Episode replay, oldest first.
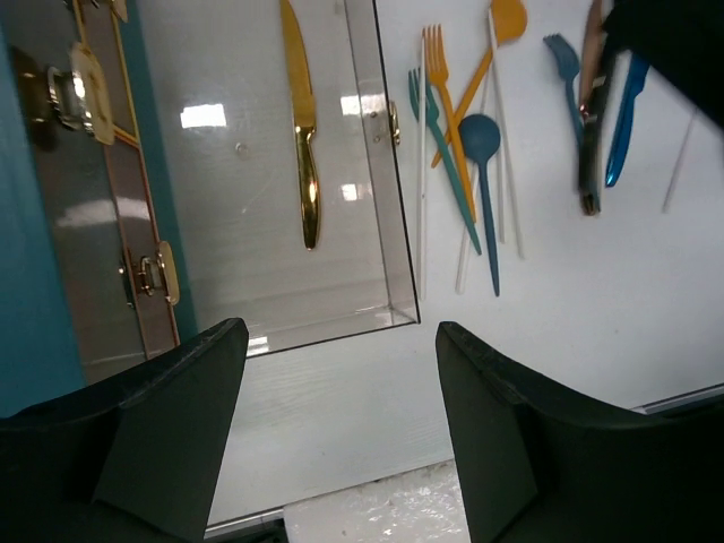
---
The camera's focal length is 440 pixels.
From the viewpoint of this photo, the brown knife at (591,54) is 43 cm away.
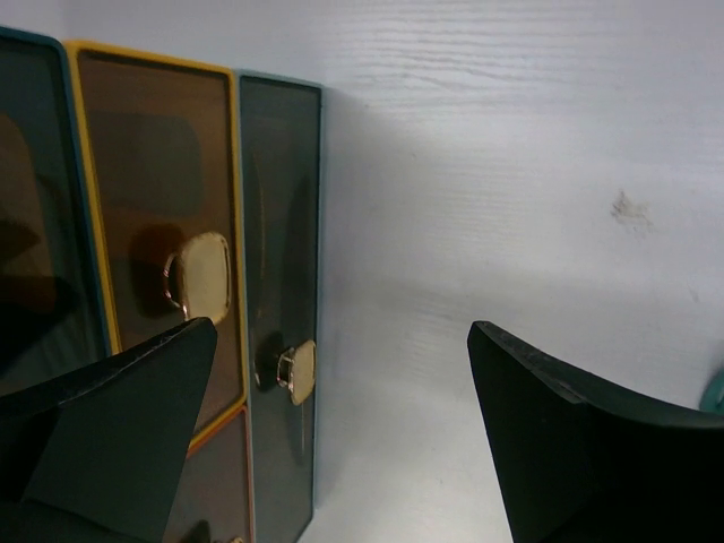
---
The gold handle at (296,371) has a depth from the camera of 26 cm.
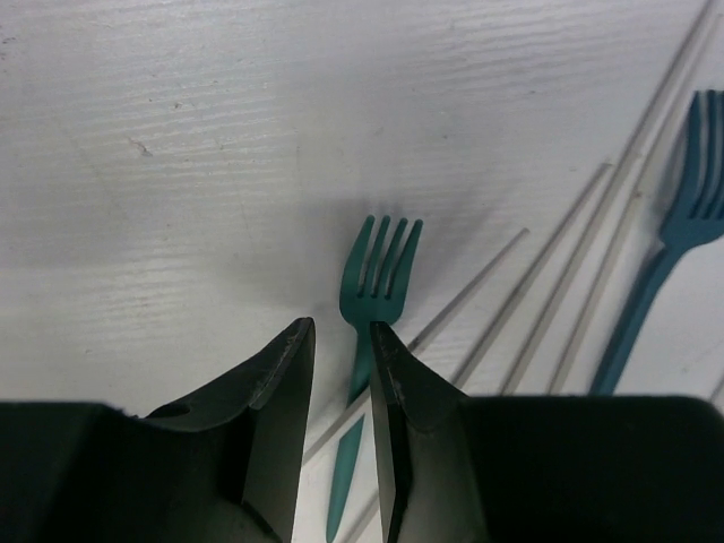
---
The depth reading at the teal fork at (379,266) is 15 cm.
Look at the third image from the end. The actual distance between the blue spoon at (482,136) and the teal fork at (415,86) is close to 8 cm.
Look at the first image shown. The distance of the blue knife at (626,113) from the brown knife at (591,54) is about 7 cm.
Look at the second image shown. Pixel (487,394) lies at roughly 13 cm from the camera.
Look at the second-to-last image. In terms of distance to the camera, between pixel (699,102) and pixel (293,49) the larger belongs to pixel (293,49).
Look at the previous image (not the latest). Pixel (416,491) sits 31 cm from the camera.
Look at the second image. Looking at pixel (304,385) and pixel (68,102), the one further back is pixel (304,385).
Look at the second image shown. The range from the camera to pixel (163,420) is 11 cm.
